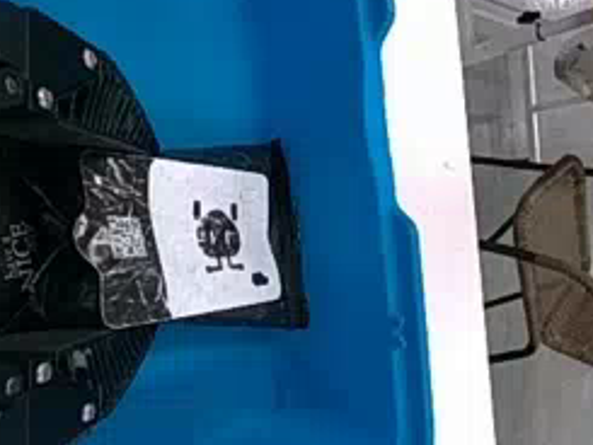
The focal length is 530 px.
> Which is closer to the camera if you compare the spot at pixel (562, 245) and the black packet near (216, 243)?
The black packet near (216, 243)
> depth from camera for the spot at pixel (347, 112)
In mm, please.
230 millimetres
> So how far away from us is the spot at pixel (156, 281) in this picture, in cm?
18.7 centimetres
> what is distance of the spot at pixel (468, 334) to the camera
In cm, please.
39.7 centimetres
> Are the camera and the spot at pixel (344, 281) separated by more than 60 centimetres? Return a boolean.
False
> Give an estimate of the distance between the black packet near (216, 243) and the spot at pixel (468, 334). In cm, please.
26.0 centimetres
